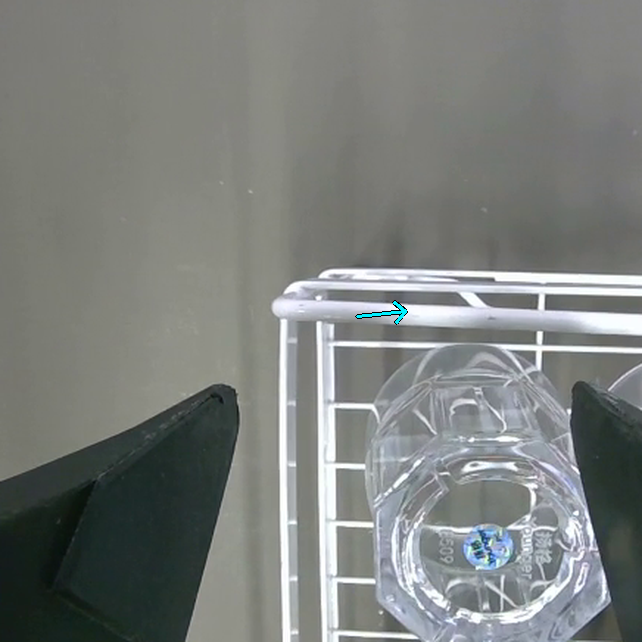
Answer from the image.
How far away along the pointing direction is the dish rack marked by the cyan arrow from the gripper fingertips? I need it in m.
0.008 meters
